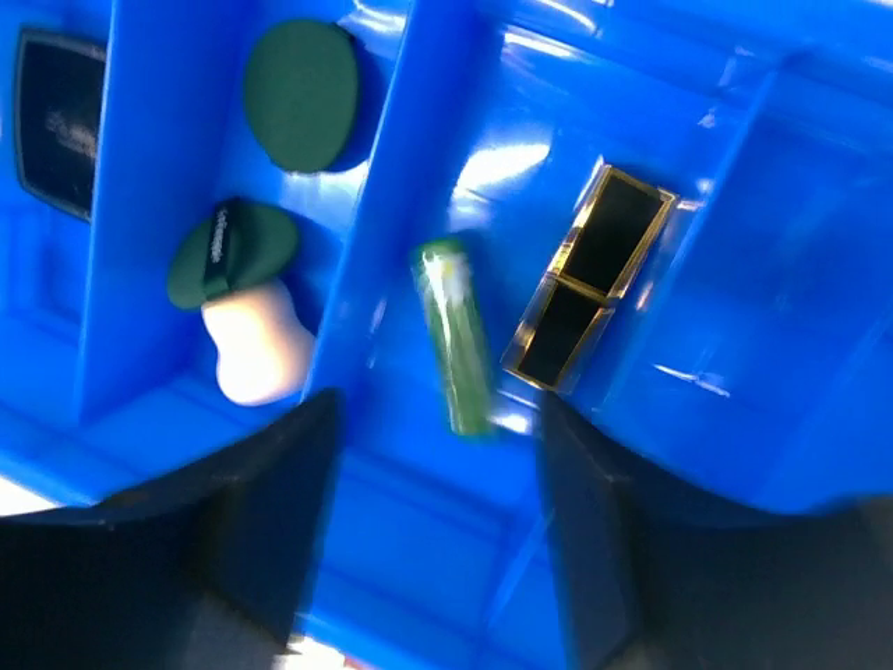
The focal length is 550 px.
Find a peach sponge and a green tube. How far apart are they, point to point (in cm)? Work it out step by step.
Peach sponge: at (258, 356), depth ≈ 19.7 cm
Green tube: at (456, 356), depth ≈ 19.4 cm
Gap across the image ≈ 7.1 cm
Depth gap = 19.7 − 19.4 = 0.3 cm
Straight-line distance = √(gap across the image² + depth gap²) = √(7.1² + 0.3²) = 7.1 cm
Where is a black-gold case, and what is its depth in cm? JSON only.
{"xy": [589, 277], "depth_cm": 17.4}
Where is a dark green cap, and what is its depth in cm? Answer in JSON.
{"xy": [230, 251], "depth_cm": 19.2}
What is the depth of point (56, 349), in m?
0.231
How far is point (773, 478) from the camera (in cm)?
19.9
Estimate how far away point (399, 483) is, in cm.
23.1
